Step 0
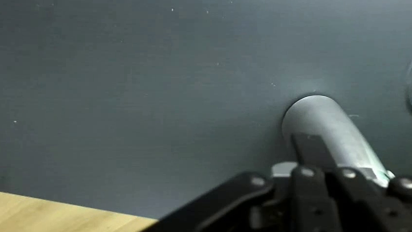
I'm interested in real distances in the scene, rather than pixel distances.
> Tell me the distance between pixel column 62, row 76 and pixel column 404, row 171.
21.3 in
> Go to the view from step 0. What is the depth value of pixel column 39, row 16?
19.2 in
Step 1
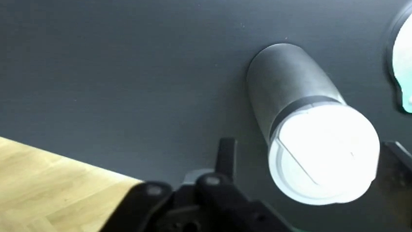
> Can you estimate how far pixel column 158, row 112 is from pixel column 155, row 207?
16.3 in
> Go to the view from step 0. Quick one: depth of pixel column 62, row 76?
20.3 in
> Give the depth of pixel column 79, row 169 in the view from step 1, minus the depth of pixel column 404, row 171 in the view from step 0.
34.6 in
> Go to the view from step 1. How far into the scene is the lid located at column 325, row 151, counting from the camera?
10.5 in
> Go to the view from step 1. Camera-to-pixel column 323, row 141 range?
10.4 in
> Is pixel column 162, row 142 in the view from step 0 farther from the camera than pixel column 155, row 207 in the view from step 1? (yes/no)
yes
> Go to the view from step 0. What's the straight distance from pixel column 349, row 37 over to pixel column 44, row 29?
16.1 in
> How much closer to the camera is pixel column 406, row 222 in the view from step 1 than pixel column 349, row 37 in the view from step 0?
13.7 in
